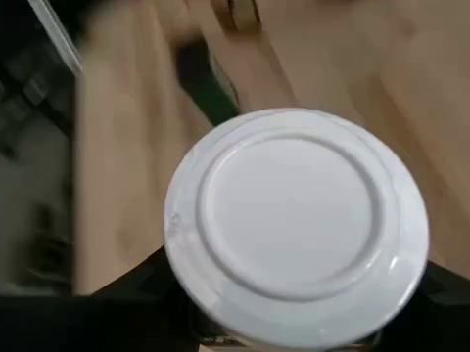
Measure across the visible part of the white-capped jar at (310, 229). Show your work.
True size ~ 5.6 cm
Endpoints: (164, 229), (428, 229)
Size in the image = 428 - 164 = 264 px
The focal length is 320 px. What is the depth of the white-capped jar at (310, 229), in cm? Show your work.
Distance from the camera = focal length * true size / size in the image = 320 * 5.6 / 264 = 6.8 cm
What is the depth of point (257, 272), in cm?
6.0
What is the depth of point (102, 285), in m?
0.314
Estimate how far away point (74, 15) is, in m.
0.530
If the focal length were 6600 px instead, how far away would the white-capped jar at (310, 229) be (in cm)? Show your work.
Distance from the camera = focal length * true size / size in the image = 6600 * 5.6 / 264 = 140.0 cm
